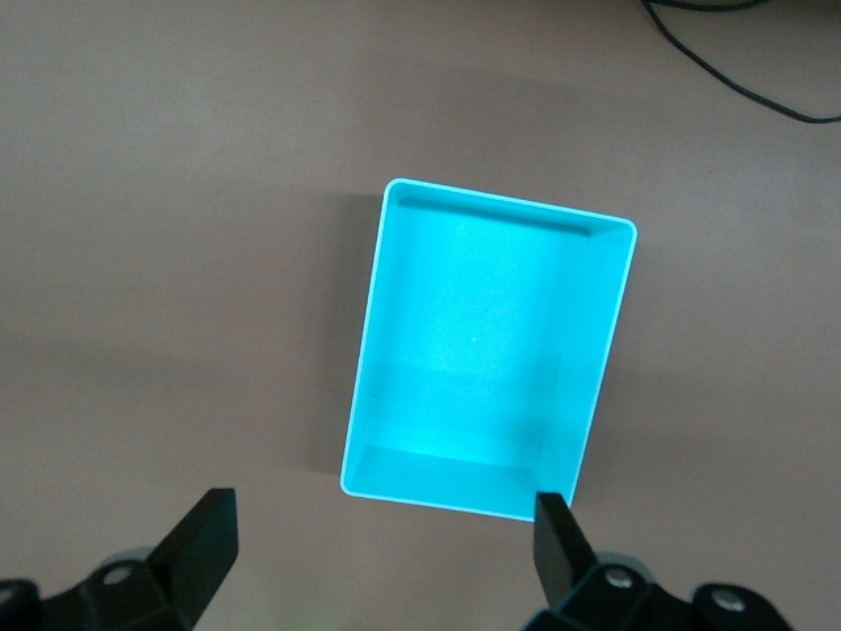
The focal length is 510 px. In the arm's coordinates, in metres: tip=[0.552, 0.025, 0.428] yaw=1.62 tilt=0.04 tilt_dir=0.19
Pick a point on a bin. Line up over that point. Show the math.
Bin: pixel (488, 362)
Going straight down, the gripper lands at: (408, 312)
Error right in the image ≈ 0.091 m
Error up in the image ≈ -0.060 m
Image right, in the arm's axes = (cos(yaw), sin(yaw)) = (cos(1.62), sin(1.62)) = (-0.049, 0.999)
Image up, in the arm's axes = (-sin(yaw), cos(yaw)) = (-0.999, -0.049)
Move = error right * image right + error up * image up = 0.091 * (-0.049, 0.999) + (-0.060) * (-0.999, -0.049) = (0.055, 0.094) m
Goal = tip + move = (0.552, 0.025) + (0.055, 0.094) = (0.607, 0.119) m
Distance to move = sqrt(0.055^2 + 0.094^2) = 0.109 m
Lined up to begin with (within 0.02 m)? 0.109 >= 0.02, so no
